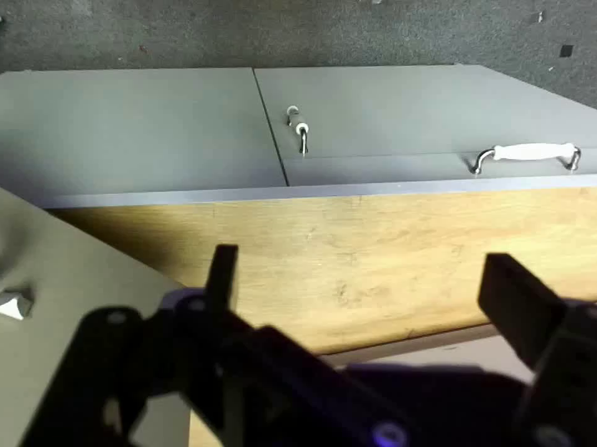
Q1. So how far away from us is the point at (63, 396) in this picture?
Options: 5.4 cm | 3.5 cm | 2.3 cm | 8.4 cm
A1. 8.4 cm

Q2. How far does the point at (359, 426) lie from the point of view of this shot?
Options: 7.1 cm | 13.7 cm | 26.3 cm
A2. 7.1 cm

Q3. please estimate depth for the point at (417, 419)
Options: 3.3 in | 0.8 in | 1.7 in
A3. 3.3 in

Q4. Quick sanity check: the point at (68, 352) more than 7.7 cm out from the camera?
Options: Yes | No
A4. Yes

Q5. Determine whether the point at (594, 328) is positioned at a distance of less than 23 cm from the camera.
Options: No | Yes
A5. Yes

